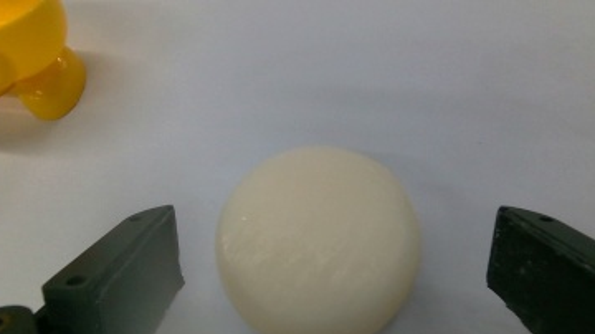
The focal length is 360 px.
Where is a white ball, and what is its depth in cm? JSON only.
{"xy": [319, 235], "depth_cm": 10.9}
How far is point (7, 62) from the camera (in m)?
0.16
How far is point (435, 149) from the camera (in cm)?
15.7
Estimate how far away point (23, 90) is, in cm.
18.4
